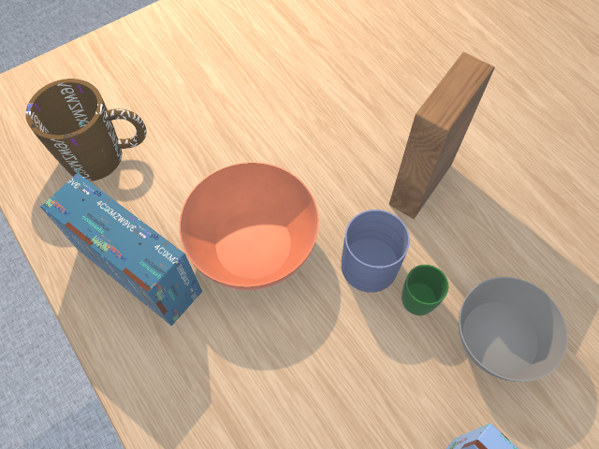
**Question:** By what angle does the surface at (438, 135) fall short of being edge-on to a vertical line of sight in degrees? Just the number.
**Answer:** 0

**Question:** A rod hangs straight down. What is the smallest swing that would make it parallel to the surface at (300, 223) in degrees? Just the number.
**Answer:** 35

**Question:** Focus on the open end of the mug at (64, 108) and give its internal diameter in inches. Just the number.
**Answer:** 2.4

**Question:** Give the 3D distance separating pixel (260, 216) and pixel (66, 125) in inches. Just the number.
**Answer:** 8.8

